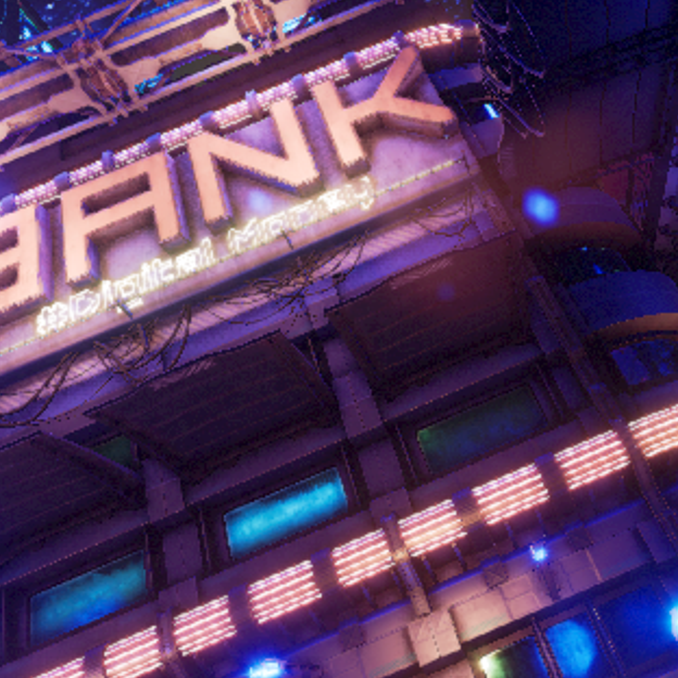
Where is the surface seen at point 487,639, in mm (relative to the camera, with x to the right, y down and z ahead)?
(3024, 5784, 15088)

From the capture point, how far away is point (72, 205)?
2034 centimetres

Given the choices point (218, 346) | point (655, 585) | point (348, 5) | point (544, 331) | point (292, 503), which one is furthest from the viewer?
point (348, 5)

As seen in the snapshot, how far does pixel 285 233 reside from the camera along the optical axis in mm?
17991

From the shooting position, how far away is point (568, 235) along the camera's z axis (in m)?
18.1

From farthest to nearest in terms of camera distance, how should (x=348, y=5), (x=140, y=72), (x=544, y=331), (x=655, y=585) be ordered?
(x=348, y=5) > (x=140, y=72) > (x=544, y=331) > (x=655, y=585)

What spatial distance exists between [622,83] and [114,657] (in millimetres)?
16380

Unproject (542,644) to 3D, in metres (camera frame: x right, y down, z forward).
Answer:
(3.98, 5.71, 14.61)

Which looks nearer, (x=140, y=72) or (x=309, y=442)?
(x=309, y=442)

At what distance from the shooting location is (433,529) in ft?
49.2

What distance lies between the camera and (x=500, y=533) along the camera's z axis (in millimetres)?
15295

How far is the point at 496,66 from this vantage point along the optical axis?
523 inches

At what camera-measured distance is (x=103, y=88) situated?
20976 mm

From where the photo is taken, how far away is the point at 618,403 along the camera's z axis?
15519 millimetres

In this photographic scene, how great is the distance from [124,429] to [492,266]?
835 cm

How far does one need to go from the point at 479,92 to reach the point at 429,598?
14.3 m

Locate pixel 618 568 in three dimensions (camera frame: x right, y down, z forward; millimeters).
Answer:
(5559, 4371, 14543)

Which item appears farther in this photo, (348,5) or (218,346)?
(348,5)

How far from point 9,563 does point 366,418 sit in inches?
360

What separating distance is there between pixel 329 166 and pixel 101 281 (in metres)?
7.05

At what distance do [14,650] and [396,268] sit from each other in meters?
12.5

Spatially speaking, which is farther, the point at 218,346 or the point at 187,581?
the point at 218,346

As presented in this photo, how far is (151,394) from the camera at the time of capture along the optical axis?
14.4 metres
